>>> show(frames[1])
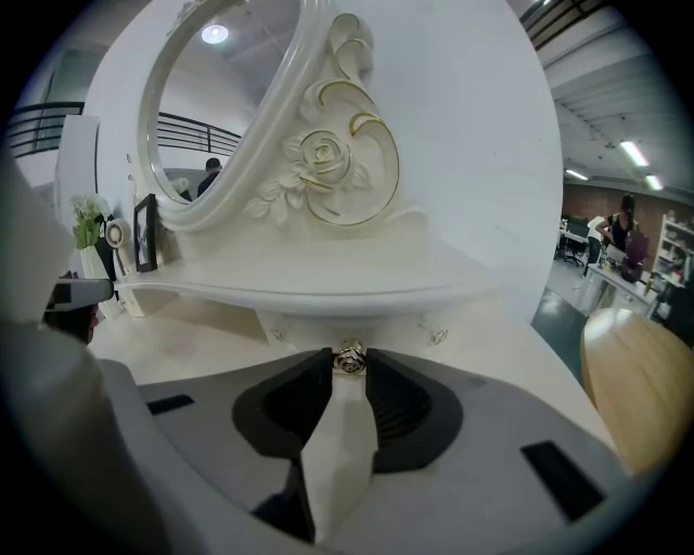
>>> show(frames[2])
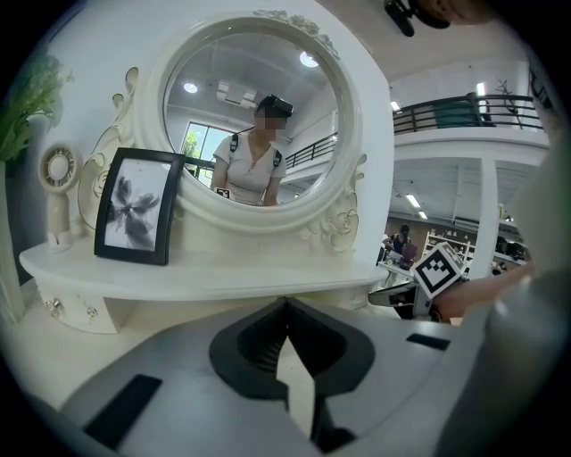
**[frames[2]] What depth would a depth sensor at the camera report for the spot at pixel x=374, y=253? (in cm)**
The range from the camera to the spot at pixel x=374, y=253 is 57.2cm.

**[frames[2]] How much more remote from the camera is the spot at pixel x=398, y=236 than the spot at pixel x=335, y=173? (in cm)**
The extra depth of the spot at pixel x=398, y=236 over the spot at pixel x=335, y=173 is 168.2cm.

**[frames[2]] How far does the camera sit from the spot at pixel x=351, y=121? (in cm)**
Relative to the camera, the spot at pixel x=351, y=121 sits at a depth of 30.9cm.

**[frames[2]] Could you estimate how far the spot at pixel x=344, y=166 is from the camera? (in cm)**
The range from the camera to the spot at pixel x=344, y=166 is 31.1cm.

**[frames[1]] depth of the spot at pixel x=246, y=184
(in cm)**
The z-distance from the camera to the spot at pixel x=246, y=184 is 18.2cm.

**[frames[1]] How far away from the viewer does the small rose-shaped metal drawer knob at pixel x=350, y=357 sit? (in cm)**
The range from the camera to the small rose-shaped metal drawer knob at pixel x=350, y=357 is 10.5cm.

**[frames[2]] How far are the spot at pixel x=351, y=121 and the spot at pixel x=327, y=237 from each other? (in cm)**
Between the spot at pixel x=351, y=121 and the spot at pixel x=327, y=237, the distance is 35.0cm.

